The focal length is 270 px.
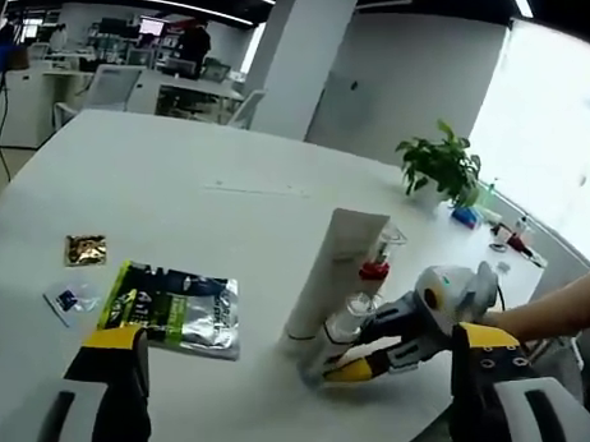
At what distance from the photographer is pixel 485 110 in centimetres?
197.2

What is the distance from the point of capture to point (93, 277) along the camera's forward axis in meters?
0.266

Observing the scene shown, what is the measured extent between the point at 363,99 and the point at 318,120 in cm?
90.9

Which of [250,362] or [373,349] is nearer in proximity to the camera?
[250,362]

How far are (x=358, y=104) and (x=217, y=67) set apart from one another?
2.085 meters

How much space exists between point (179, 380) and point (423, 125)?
3020 millimetres

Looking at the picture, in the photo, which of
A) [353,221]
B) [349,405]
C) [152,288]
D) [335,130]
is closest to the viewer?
[353,221]

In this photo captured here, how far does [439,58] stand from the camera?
7.491 ft

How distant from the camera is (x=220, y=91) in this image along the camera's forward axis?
2.420 m

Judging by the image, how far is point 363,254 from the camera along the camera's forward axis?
0.235 meters

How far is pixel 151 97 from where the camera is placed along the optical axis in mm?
1921

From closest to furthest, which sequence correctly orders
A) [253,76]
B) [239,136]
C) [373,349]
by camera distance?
[373,349] → [239,136] → [253,76]

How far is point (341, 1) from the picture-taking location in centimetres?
238.4

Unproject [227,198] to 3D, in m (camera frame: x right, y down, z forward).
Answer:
(-0.143, -0.047, 0.563)

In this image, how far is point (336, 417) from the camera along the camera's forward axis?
0.229 m

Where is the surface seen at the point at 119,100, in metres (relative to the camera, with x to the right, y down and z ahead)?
(-1.251, -0.830, 1.474)

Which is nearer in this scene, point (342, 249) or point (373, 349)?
point (342, 249)

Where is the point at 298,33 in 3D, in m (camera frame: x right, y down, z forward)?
(0.024, -2.073, 2.488)

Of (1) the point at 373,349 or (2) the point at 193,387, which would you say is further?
(1) the point at 373,349

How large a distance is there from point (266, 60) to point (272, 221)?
2826 millimetres

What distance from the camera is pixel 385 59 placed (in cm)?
290.8

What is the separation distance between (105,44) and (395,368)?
646.3cm

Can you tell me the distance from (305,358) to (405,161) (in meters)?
1.046
